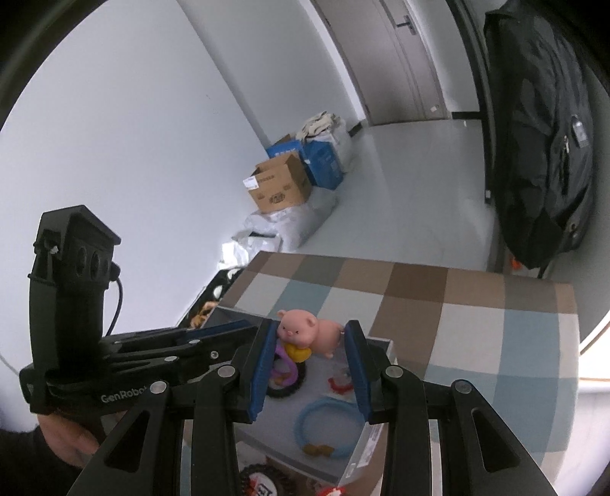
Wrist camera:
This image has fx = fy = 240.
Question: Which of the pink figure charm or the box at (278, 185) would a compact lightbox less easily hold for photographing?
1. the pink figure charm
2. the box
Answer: 2.

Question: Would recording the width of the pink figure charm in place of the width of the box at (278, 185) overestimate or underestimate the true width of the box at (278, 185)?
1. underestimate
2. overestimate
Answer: 1.

